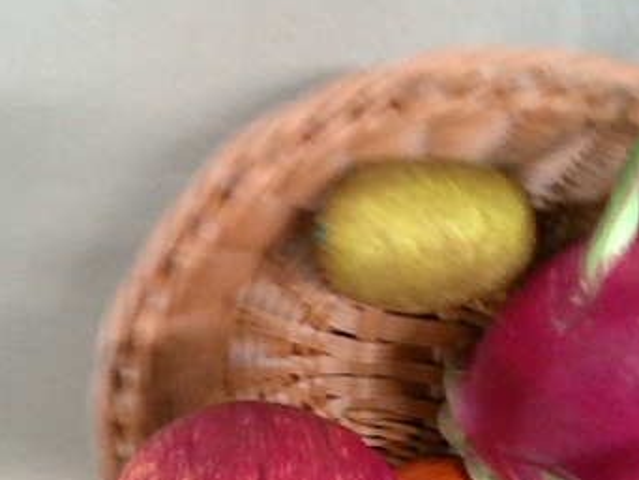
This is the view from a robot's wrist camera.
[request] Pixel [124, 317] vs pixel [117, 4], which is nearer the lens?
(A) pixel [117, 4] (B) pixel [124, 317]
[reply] (B) pixel [124, 317]
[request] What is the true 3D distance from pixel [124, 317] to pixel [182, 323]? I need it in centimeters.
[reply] 2 cm
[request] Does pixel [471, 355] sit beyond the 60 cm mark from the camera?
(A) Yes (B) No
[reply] (B) No
